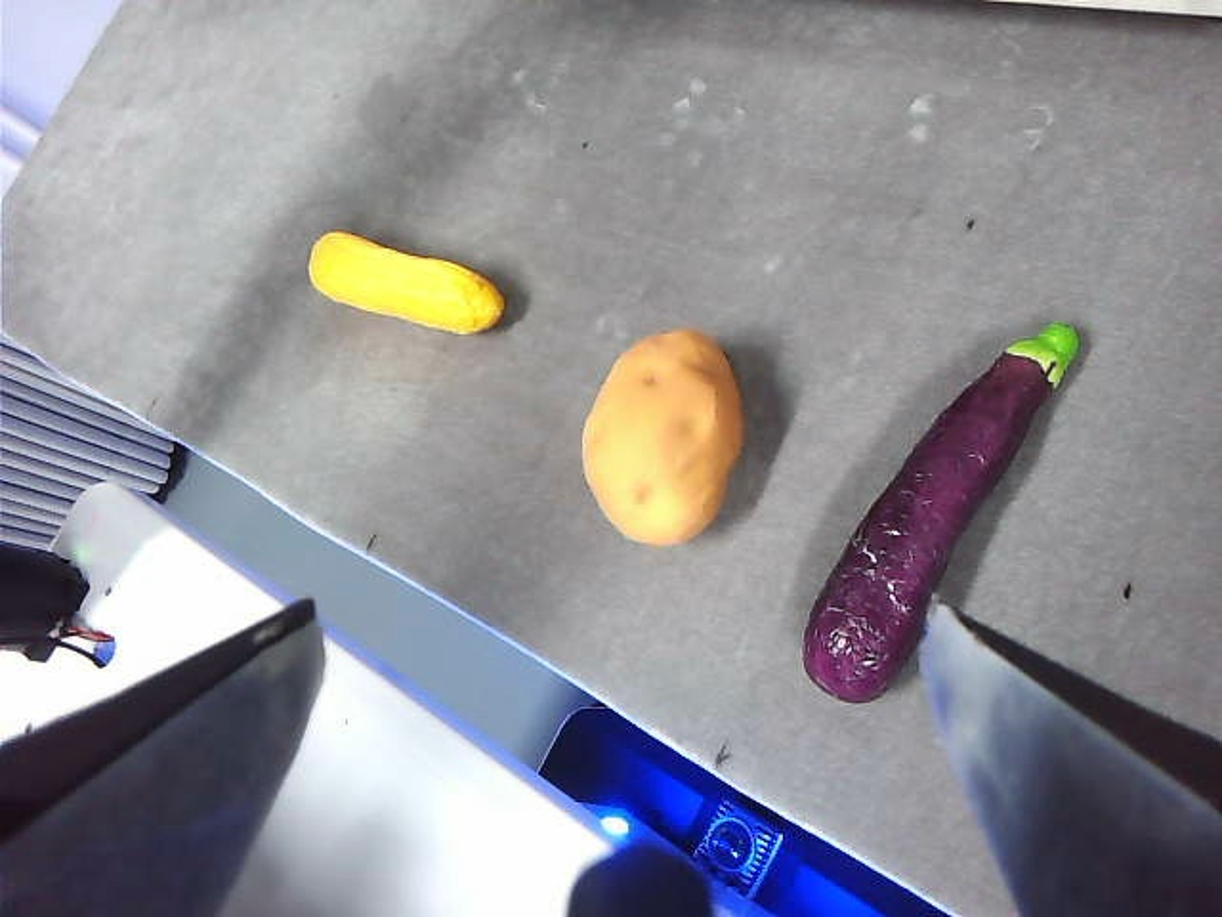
Input: Printed on a clear overhead transparency and flipped over, which side of the purple eggplant at pixel (867, 616) would the potato at pixel (663, 425) show up on, left or right?
Output: right
Input: Reading the photo row by row from the bottom, which of the potato at pixel (663, 425) or the purple eggplant at pixel (867, 616) would you reach first?
Output: the purple eggplant
Input: If crop_x is updated from the potato at pixel (663, 425)'s center x to the purple eggplant at pixel (867, 616)'s center x, does the crop move toward the right or left?
Output: right
